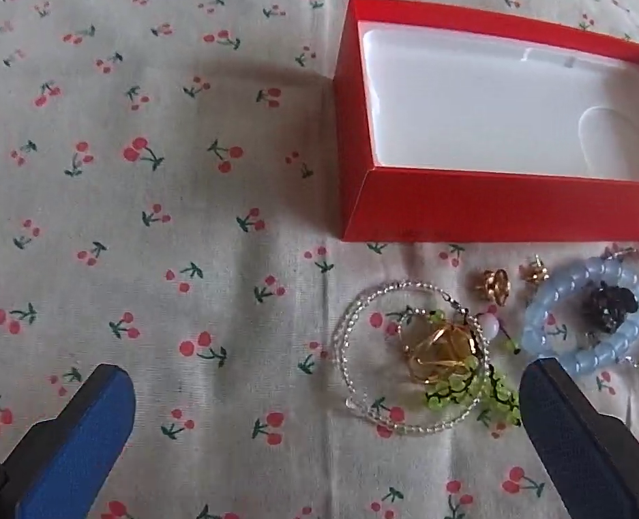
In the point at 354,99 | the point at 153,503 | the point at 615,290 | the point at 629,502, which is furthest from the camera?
the point at 615,290

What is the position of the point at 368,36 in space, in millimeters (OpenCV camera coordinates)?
(22, -101, 209)

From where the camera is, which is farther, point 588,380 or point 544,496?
point 588,380

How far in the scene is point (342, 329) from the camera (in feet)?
0.663

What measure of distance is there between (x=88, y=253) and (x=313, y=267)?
0.096 m

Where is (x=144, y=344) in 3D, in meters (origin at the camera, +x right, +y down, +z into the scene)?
(-0.069, 0.034, 0.186)

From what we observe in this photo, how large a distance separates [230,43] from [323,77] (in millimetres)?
52

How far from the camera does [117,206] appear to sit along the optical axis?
0.659 feet

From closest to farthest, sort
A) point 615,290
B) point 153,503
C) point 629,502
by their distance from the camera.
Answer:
point 629,502
point 153,503
point 615,290

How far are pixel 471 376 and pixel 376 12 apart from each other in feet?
0.550

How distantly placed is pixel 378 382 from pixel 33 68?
0.231 metres

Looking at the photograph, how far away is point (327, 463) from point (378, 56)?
0.571ft

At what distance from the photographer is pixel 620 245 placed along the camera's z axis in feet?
0.765

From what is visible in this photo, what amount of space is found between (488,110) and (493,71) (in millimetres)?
26

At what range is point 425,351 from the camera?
0.203 m

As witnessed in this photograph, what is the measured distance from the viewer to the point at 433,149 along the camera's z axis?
0.646 feet

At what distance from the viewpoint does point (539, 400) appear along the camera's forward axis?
0.096 meters

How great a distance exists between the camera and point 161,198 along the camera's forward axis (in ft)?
0.672

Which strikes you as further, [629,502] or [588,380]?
[588,380]

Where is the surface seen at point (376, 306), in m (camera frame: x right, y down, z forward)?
(0.024, 0.020, 0.209)

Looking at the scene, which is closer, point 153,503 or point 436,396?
point 153,503

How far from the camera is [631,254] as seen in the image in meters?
0.232

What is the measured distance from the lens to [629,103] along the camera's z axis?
0.221 m
